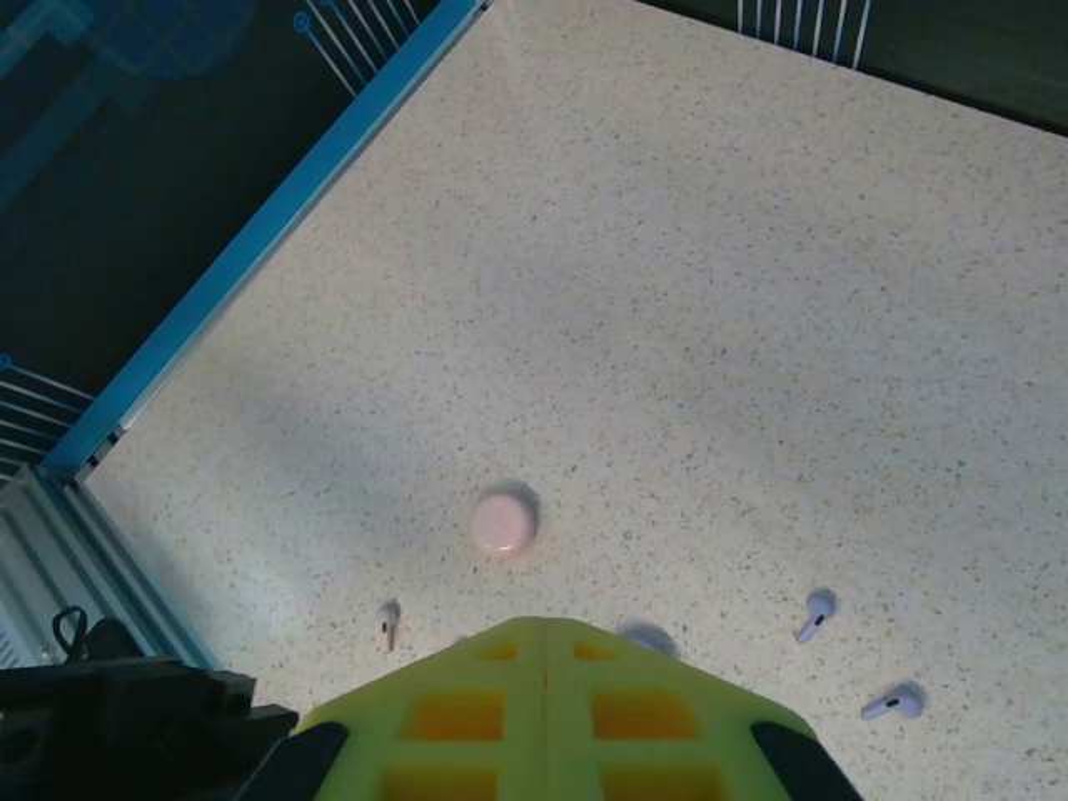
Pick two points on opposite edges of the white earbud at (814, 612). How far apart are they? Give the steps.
Real size ≈ 3.3 cm
Edges: (797, 632), (832, 593)
Size in pixels = sqrt((832 - 797)^2 + (632 - 593)^2) = 52 px
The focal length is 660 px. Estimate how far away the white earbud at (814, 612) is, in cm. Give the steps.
Distance from the camera = focal length * real size / size in pixels = 660 * 3.3 / 52 = 41.9 cm
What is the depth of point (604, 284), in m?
0.538
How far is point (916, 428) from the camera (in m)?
0.432
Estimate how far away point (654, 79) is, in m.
0.595
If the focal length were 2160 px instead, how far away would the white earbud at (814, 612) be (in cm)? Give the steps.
Distance from the camera = focal length * real size / size in pixels = 2160 * 3.3 / 52 = 137.1 cm
